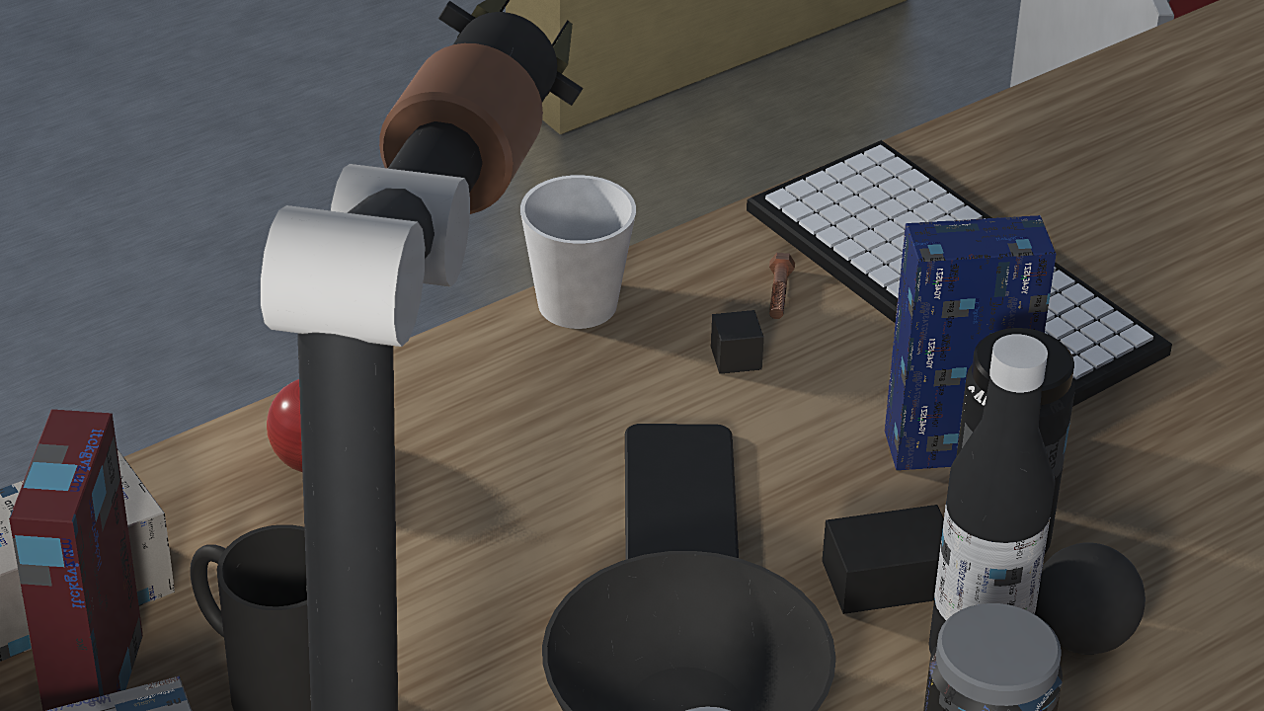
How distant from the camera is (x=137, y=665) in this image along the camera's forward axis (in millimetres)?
1594

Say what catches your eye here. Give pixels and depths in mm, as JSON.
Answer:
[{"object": "box", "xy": [952, 317], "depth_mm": 1664}, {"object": "bottle", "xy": [998, 494], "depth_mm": 1504}]

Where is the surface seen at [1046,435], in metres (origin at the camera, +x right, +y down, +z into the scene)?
(0.247, 0.048, 1.598)

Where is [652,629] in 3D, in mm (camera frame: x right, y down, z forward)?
(12, 164, 1604)

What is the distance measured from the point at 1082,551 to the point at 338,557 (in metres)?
0.570

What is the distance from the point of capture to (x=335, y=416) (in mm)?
1141

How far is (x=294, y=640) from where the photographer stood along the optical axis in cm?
150.3

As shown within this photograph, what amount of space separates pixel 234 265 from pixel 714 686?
170.6 centimetres

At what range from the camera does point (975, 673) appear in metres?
1.415

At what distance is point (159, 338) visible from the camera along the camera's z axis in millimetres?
3070

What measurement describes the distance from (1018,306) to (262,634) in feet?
1.681

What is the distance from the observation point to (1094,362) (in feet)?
5.920

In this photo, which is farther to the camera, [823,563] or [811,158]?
[811,158]

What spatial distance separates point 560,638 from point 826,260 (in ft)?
1.466

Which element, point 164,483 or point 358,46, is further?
point 358,46

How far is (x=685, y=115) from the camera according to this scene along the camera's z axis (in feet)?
11.292

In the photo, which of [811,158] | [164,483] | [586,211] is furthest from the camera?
[811,158]

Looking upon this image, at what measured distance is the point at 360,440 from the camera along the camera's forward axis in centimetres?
114.9
